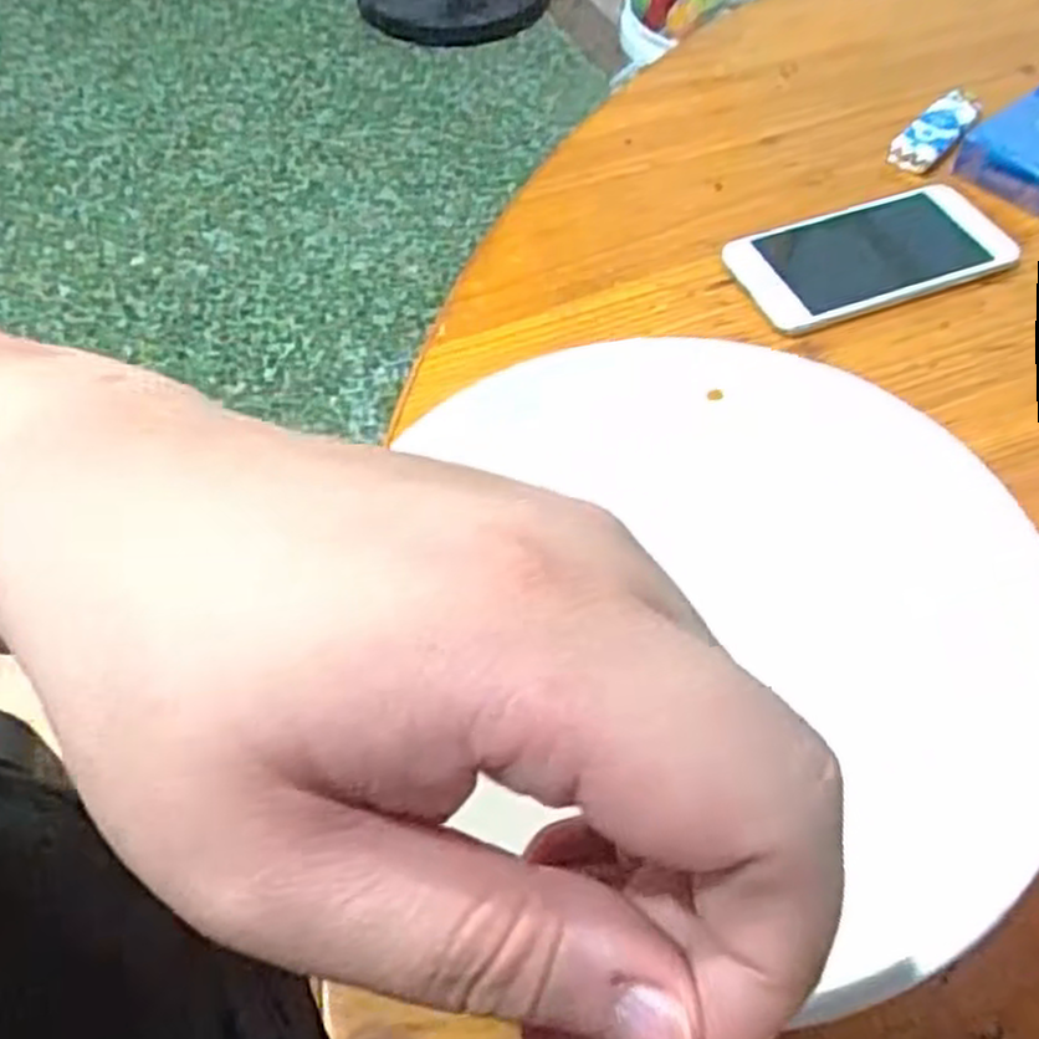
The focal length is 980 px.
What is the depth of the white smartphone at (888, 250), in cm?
47.4
